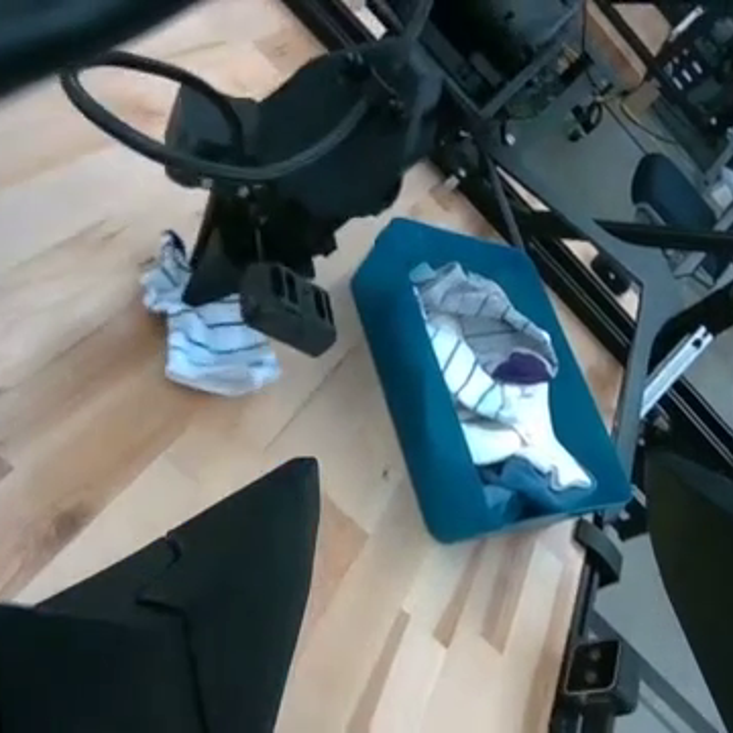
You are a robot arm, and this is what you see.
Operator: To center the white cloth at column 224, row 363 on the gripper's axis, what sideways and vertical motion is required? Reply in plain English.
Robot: Go 14.0cm left and 8.0cm down.
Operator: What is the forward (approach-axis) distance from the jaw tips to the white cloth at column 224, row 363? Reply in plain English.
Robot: Approximately 29.4cm.
